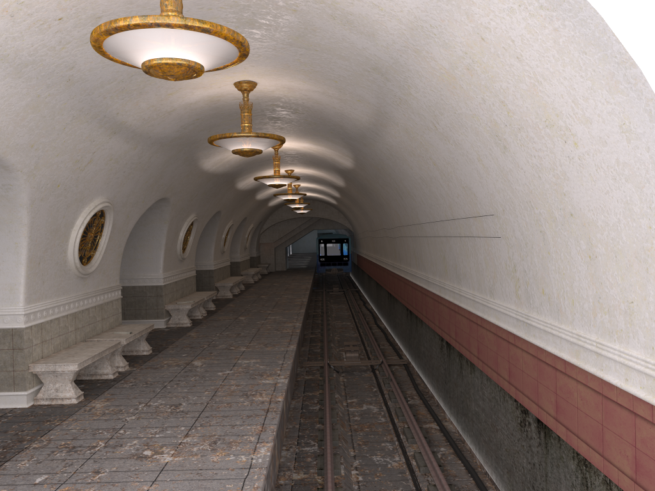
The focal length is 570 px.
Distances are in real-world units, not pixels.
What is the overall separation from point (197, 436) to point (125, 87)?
152 inches

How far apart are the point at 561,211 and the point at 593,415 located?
1.49m

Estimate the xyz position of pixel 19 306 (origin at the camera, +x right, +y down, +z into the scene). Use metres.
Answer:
(-3.76, 0.75, 6.92)

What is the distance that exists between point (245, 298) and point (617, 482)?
15786 millimetres

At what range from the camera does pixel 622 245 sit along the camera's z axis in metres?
3.45

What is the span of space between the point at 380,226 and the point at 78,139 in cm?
1111

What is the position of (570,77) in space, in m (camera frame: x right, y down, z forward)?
(1.34, -0.92, 3.12)

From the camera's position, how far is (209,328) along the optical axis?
41.6 ft

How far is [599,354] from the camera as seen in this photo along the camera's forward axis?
3.93 meters

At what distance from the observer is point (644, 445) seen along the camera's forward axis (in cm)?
343

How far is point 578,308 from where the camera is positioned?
4.23 m

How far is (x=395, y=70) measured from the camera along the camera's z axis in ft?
17.2

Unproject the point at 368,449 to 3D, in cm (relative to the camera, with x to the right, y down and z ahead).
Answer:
(59, 299, 830)

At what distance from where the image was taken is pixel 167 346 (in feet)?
34.8

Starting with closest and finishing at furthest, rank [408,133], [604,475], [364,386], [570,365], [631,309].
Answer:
[631,309] → [604,475] → [570,365] → [408,133] → [364,386]

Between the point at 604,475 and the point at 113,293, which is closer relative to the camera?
the point at 604,475

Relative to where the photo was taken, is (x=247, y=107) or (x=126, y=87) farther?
(x=247, y=107)

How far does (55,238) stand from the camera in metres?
7.50

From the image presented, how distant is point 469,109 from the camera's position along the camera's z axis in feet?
15.5

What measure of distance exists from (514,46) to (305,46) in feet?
9.17

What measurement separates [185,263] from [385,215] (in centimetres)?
544

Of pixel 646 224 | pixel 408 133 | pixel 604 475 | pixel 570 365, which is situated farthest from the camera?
pixel 408 133

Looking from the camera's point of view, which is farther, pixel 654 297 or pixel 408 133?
pixel 408 133
